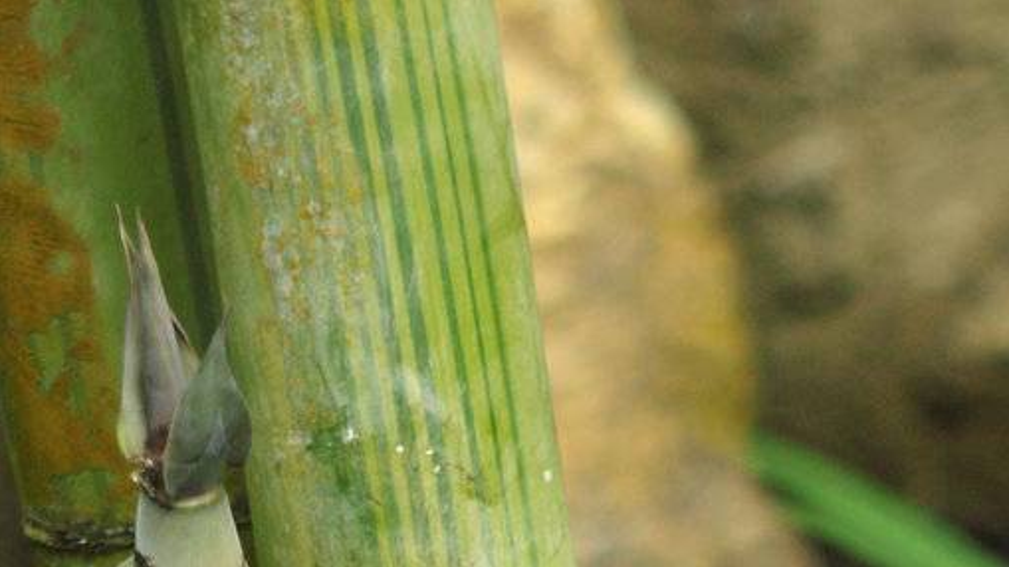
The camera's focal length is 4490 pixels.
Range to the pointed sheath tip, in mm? 1074
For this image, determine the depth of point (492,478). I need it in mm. 1150
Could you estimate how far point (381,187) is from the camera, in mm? 1116
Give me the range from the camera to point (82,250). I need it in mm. 1195
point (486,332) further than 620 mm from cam Yes
